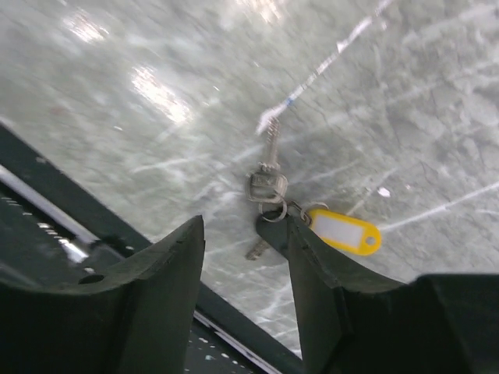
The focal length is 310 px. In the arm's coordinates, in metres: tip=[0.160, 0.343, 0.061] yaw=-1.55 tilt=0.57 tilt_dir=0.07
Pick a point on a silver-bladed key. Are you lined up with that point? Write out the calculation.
Silver-bladed key: pixel (267, 185)
Going straight down, the gripper lands at: (250, 191)
Offset right in the picture ≈ 0.011 m
Offset up in the picture ≈ 0.004 m
Picture right, in the arm's axes = (cos(yaw), sin(yaw)) = (cos(-1.55), sin(-1.55)) = (0.021, -1.000)
Picture up, in the arm's axes = (-sin(yaw), cos(yaw)) = (1.000, 0.021)
Move = offset right × picture right + offset up × picture up = 0.011 × (0.021, -1.000) + 0.004 × (1.000, 0.021) = (0.004, -0.011) m
New position = tip + move = (0.160, 0.343) + (0.004, -0.011) = (0.164, 0.332) m
Length of the move = √(0.004² + (-0.011)²) = 0.012 m
Lined up (within 0.02 m)? 0.012 < 0.02, so yes
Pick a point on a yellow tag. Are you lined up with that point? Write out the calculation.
Yellow tag: pixel (348, 234)
Going straight down, the gripper lands at: (250, 191)
Offset right in the picture ≈ 0.062 m
Offset up in the picture ≈ -0.025 m
Picture right, in the arm's axes = (cos(yaw), sin(yaw)) = (cos(-1.55), sin(-1.55)) = (0.021, -1.000)
Picture up, in the arm's axes = (-sin(yaw), cos(yaw)) = (1.000, 0.021)
Move = offset right × picture right + offset up × picture up = 0.062 × (0.021, -1.000) + (-0.025) × (1.000, 0.021) = (-0.024, -0.063) m
New position = tip + move = (0.160, 0.343) + (-0.024, -0.063) = (0.136, 0.280) m
Length of the move = √((-0.024)² + (-0.063)²) = 0.067 m
Lined up (within 0.02 m)? 0.067 ≥ 0.02, so no
